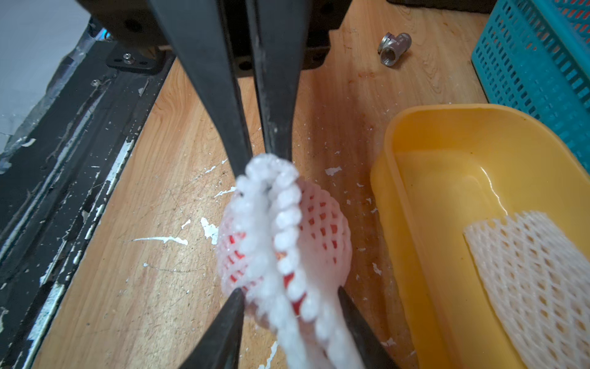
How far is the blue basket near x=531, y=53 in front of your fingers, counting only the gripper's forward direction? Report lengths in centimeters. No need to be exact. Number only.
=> 20
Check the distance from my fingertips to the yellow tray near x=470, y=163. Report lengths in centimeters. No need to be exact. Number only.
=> 27
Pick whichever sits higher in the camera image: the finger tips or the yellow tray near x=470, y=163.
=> the yellow tray near x=470, y=163
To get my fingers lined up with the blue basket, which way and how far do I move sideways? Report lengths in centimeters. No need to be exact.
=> 26 to the right
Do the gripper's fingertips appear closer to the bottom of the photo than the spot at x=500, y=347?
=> no
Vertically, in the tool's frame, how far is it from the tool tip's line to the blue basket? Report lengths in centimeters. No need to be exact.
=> 10 up
